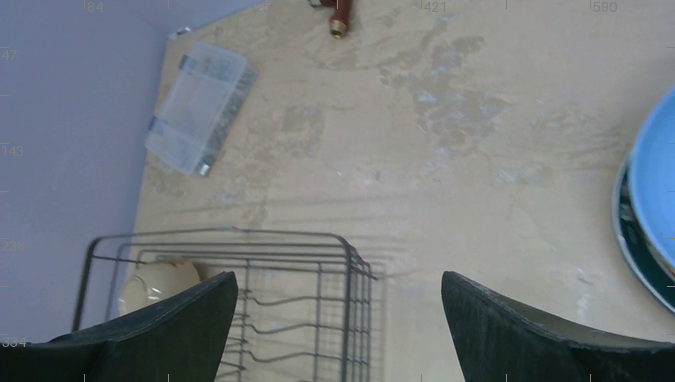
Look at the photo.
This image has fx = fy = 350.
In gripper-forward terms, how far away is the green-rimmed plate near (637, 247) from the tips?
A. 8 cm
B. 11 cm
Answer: A.
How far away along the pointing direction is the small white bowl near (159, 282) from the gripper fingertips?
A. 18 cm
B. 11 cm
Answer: A.
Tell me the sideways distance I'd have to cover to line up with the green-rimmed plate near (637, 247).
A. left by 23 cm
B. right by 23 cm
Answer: B.
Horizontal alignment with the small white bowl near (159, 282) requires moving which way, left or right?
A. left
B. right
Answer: A.
